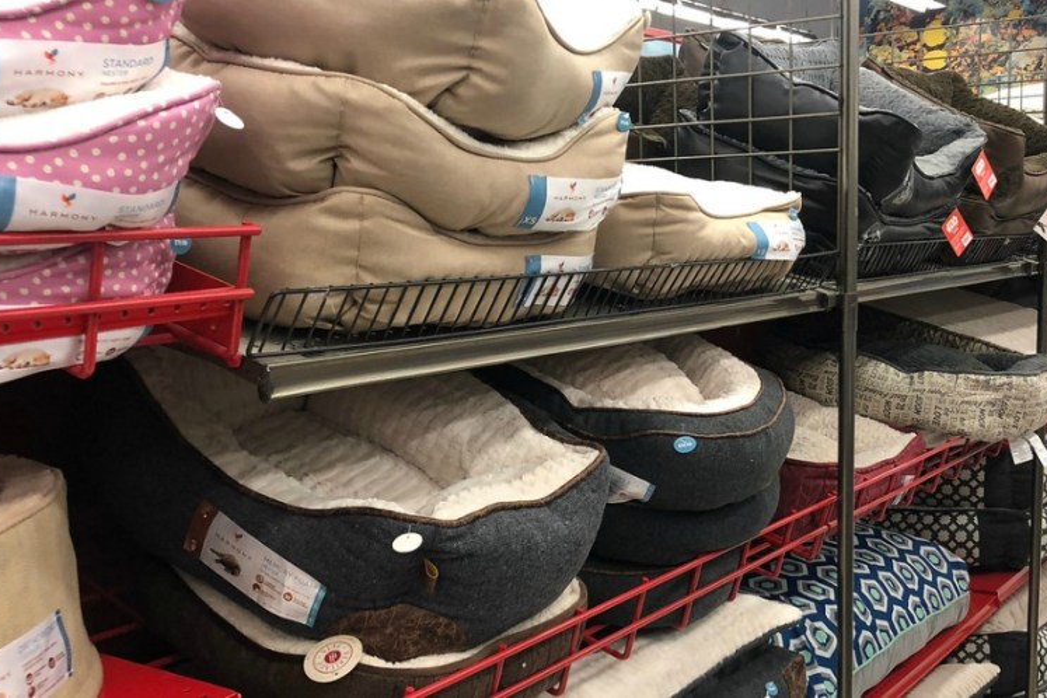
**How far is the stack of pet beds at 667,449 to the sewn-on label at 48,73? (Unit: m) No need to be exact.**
1.0 meters.

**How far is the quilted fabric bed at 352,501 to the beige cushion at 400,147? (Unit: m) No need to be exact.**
0.4 meters.

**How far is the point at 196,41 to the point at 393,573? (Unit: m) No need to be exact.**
0.6 meters.

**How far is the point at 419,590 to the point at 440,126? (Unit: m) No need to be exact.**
0.5 meters.

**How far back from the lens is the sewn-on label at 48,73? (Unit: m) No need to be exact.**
1.2 meters.

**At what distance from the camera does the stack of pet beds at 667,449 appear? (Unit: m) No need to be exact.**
2.0 meters.

